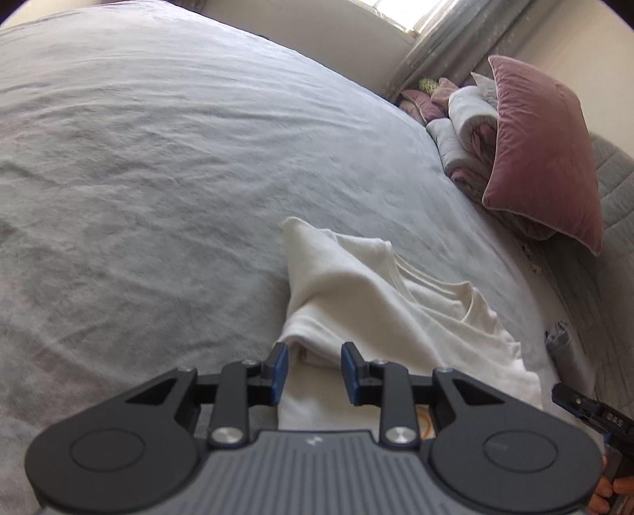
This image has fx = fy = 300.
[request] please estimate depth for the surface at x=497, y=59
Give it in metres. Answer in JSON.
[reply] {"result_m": 0.671}
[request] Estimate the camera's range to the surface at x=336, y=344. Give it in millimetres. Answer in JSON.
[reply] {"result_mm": 179}
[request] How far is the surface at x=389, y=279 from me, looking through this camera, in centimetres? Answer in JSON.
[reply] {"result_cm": 28.4}
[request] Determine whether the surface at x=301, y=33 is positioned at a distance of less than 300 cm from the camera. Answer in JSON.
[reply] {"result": true}
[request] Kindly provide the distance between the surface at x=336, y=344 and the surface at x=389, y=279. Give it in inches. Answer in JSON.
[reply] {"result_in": 5.0}
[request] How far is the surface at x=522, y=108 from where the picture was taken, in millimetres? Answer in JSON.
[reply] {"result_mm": 582}
